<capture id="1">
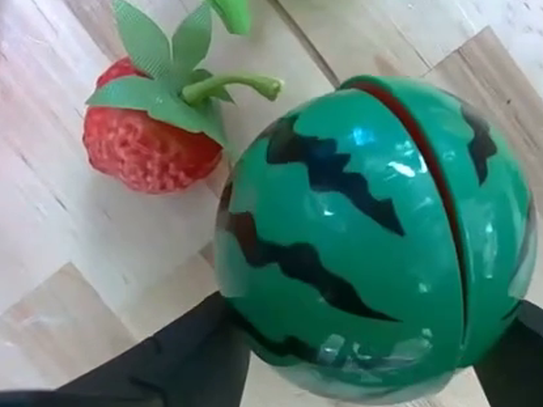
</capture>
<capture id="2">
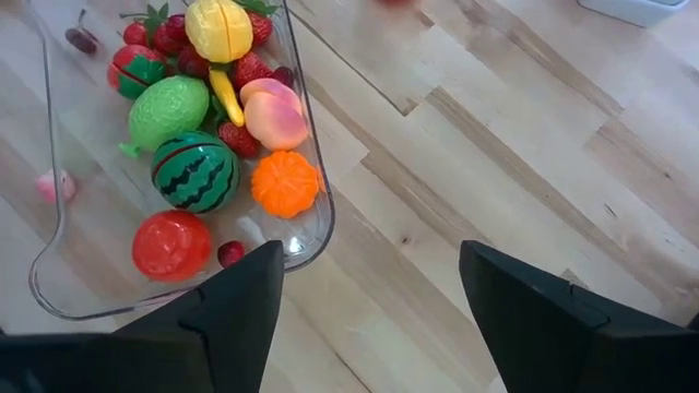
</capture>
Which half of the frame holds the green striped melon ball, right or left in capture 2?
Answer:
left
